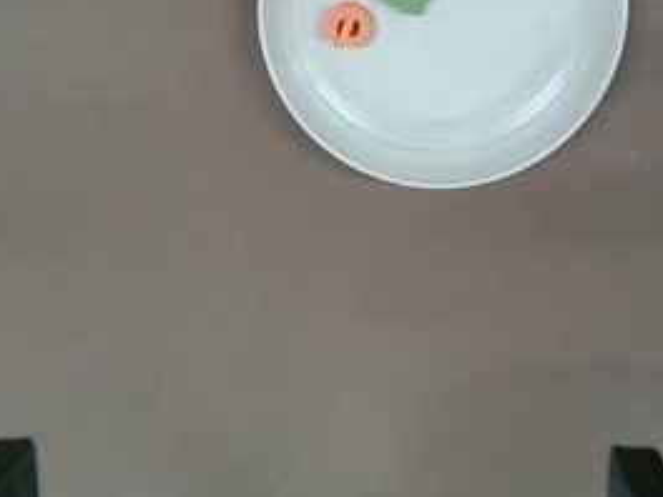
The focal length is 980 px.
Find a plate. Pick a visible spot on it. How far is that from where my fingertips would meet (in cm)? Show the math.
Where the fingertips would meet: at (331, 468), depth ≈ 16.4 cm
Plate: at (458, 79), depth ≈ 55.1 cm
Ahead = object depth - fingertip depth = 55.1 - 16.4 = 38.7 cm
Right of the fingertips ≈ 4.6 cm
Down from the fingertips ≈ -8.0 cm
Straight-line distance = √(ahead² + right² + down²) = √(38.7² + 4.6² + (-8.0)²) = 39.8 cm
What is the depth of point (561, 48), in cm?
54.2
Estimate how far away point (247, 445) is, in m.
0.63
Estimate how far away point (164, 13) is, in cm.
54.3
